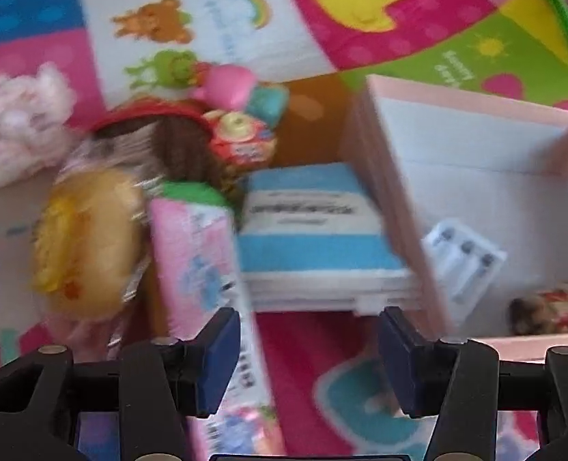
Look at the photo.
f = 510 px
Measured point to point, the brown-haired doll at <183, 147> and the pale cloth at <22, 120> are 10.7 cm apart.
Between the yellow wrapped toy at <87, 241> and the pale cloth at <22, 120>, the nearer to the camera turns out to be the yellow wrapped toy.
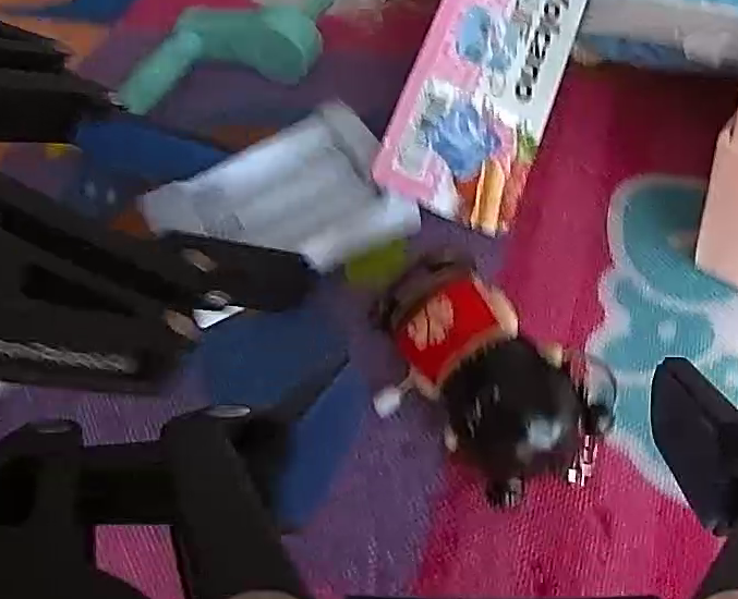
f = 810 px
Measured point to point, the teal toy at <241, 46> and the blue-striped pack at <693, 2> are 16.6 cm apart.
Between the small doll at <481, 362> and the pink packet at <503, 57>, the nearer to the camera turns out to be the small doll.
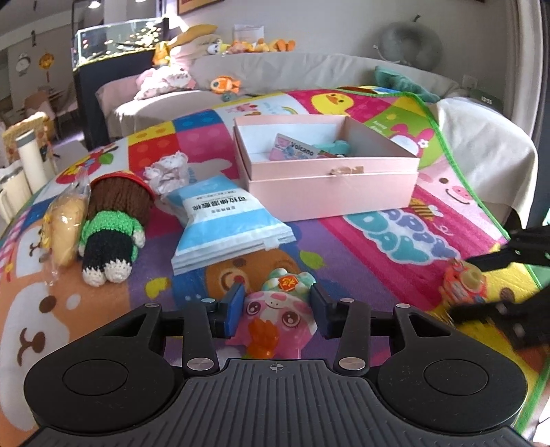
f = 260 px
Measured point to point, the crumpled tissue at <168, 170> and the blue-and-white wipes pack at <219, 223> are 13.6 cm apart.
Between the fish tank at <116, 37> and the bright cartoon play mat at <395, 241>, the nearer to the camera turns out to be the bright cartoon play mat.
